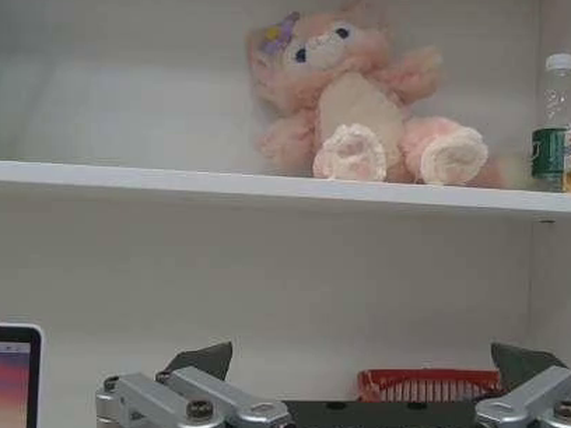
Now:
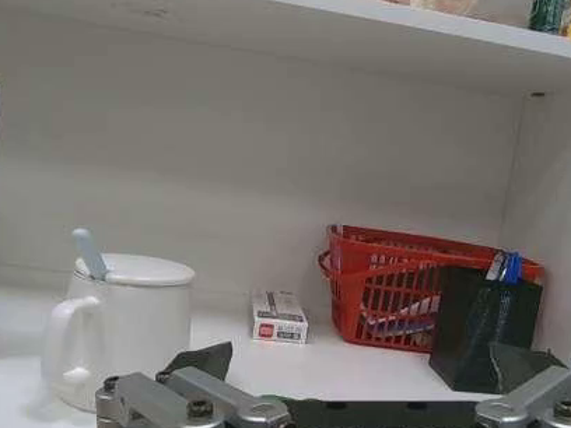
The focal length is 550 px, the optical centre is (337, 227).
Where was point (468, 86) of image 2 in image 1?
[477, 218]
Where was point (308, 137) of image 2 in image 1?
[328, 285]
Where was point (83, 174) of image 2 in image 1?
[108, 347]
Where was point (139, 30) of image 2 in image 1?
[154, 203]
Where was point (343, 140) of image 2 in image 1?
[362, 284]
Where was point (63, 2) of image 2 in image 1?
[84, 196]
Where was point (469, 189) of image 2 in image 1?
[491, 316]
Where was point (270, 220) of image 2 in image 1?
[299, 371]
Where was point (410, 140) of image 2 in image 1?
[428, 275]
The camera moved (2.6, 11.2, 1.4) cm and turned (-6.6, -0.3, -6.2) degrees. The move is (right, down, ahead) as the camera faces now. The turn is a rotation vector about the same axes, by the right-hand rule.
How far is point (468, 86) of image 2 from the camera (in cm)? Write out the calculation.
Match in image 1: (477, 218)
Lens distortion: small
With the camera's turn undone = (477, 218) rotated by (6.6, 0.3, 6.2) degrees = (485, 170)
Parallax in y = 170 − 86 = 84 px
Pixels from centre = 170 − 227 = -57 px
Depth = (focal length × move down − pixels from centre × move ahead) / parallax = (550 × 11.2 − (-57) × 1.4) / 84 = (6160 − (-79.8)) / 84 = 6239.8 / 84 = 74.3 cm
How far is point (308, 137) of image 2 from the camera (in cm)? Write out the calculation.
Match in image 1: (328, 285)
Lens distortion: small
With the camera's turn undone = (328, 285) rotated by (6.6, 0.3, 6.2) degrees = (328, 220)
Parallax in y = 220 − 137 = 83 px
Pixels from centre = 220 − 227 = -7 px
Depth = (focal length × move down − pixels from centre × move ahead) / parallax = (550 × 11.2 − (-7) × 1.4) / 83 = (6160 − (-9.8)) / 83 = 6169.8 / 83 = 74.3 cm
